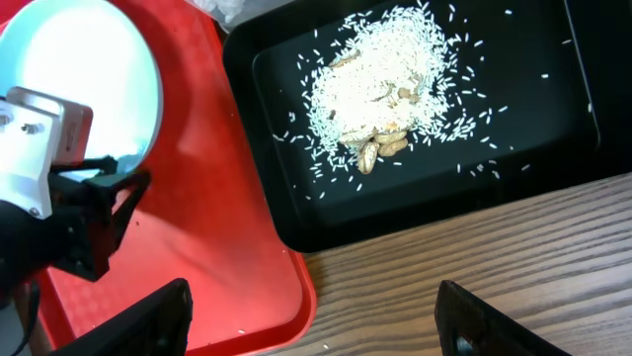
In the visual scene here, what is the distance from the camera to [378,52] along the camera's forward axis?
0.831 feet

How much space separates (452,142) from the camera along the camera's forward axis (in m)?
0.254

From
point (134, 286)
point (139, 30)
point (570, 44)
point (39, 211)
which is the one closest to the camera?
point (39, 211)

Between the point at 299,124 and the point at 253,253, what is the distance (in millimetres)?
128

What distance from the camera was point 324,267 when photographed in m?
0.291

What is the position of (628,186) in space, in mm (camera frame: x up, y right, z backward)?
(-7, 237, -239)

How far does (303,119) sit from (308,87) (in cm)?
2.7

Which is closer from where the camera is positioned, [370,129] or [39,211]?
[39,211]

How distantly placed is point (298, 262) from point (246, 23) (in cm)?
19.6

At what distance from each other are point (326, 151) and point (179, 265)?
187 millimetres

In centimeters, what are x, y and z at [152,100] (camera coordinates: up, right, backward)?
(6.8, -14.3, -28.3)

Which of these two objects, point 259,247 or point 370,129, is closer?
point 370,129

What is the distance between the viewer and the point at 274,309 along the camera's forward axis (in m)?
0.305

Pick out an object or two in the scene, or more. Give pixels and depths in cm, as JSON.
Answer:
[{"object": "black tray", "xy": [553, 168], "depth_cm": 24.3}, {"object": "red tray", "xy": [198, 258], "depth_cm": 31.4}]

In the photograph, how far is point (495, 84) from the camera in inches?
9.60

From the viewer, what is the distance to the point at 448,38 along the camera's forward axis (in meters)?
0.245

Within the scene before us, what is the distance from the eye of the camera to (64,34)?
11.82 inches

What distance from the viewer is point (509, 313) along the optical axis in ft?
0.871
